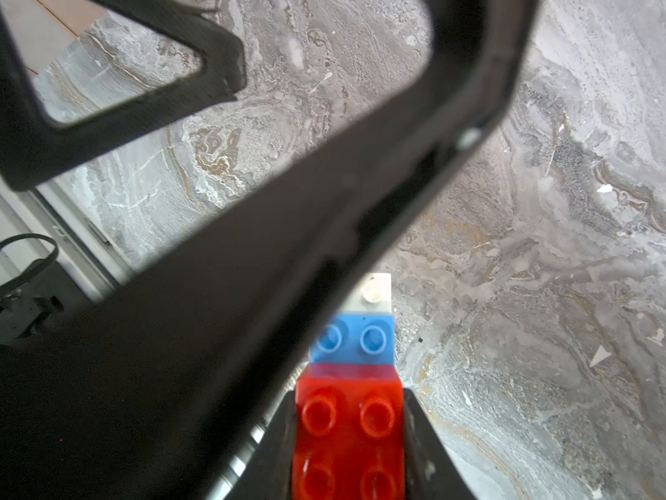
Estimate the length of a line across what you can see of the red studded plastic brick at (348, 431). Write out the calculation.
Actual size: about 2.9 cm
Endpoints: (297, 431), (402, 431)
Apparent size = 402 - 297 = 105 px
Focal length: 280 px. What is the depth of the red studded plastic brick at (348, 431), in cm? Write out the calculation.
Distance from the camera = focal length * actual size / apparent size = 280 * 2.9 / 105 = 7.7 cm
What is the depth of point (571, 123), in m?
0.254
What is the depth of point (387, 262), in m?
0.242
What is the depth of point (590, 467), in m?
0.215
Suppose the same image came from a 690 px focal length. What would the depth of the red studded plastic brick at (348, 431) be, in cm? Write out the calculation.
Distance from the camera = focal length * actual size / apparent size = 690 * 2.9 / 105 = 19.1 cm
